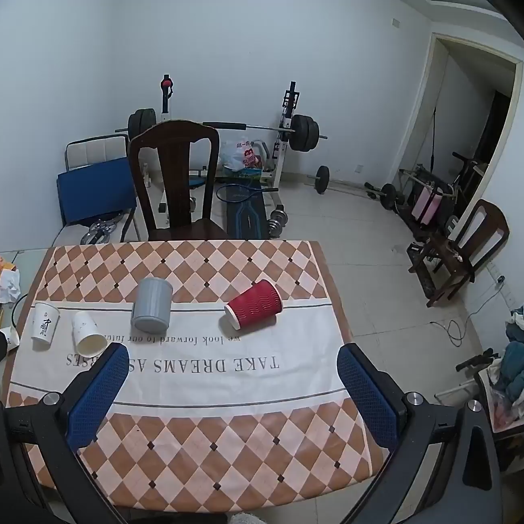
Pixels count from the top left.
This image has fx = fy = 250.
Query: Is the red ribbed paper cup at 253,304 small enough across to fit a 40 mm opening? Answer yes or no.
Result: No.
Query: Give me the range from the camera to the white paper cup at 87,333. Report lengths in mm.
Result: That's 438 mm.
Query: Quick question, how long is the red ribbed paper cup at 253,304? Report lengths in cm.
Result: close to 11.6 cm
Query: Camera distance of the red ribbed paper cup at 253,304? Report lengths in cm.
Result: Somewhere near 52.2 cm.
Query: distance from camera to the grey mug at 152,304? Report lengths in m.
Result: It's 0.490 m away.
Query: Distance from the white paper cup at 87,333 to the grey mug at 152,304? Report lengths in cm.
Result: Straight line: 15.6 cm.
